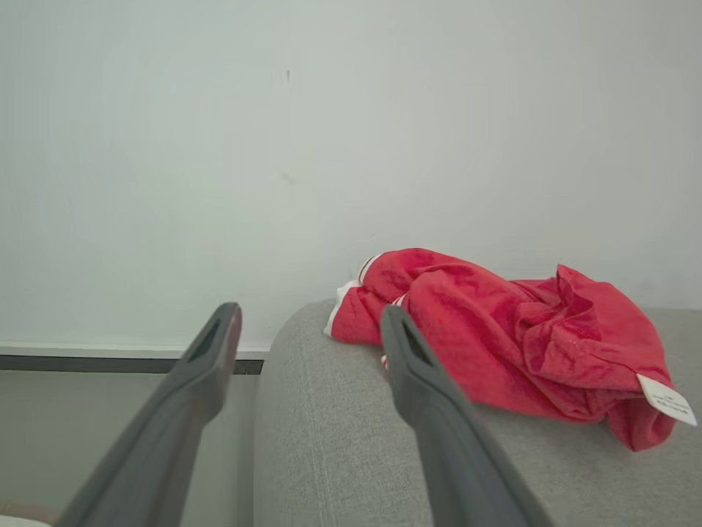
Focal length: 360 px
How far away does the point at 298,284 sit from the point where this was shot? The depth is 0.711 meters.
Is it the point at 695,175 or the point at 349,70 that's farther from the camera? It's the point at 695,175.
Estimate the camera's range to the point at 41,461. 0.495 meters.
Is the point at 659,413 more in the foreground than the point at 672,138? Yes.
I'd like the distance from the camera to the point at 617,143. Depth: 0.732 meters.
Please determine how far apart the point at 41,461 and the point at 672,138 are. It's about 1.301 meters.
